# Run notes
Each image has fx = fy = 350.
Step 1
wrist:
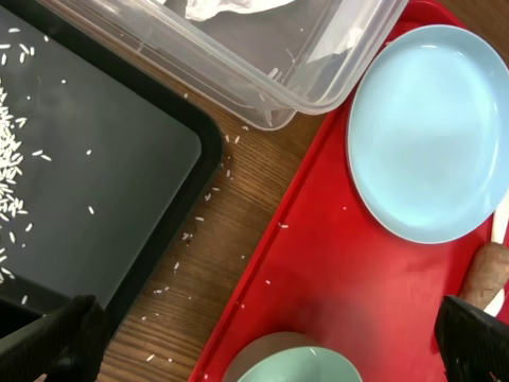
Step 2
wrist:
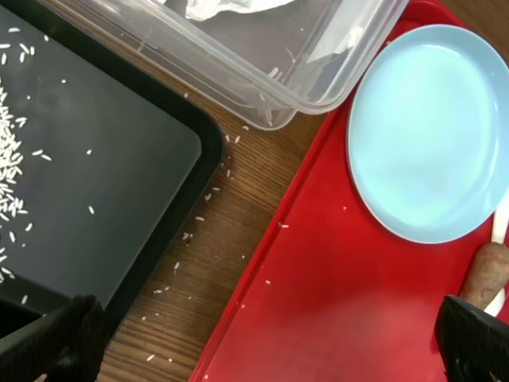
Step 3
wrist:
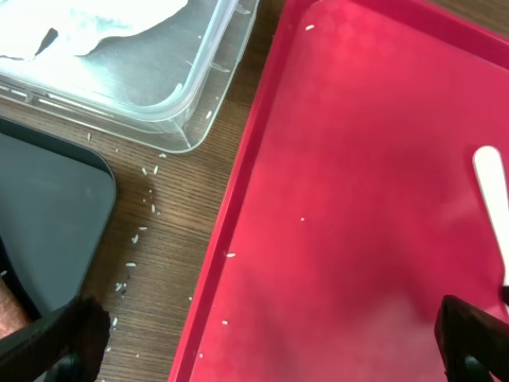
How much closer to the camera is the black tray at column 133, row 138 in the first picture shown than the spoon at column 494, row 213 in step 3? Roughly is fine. 0.04 m
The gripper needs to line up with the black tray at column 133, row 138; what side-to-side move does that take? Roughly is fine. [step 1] 0.10 m to the left
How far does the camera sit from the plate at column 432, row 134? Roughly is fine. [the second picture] approximately 0.31 m
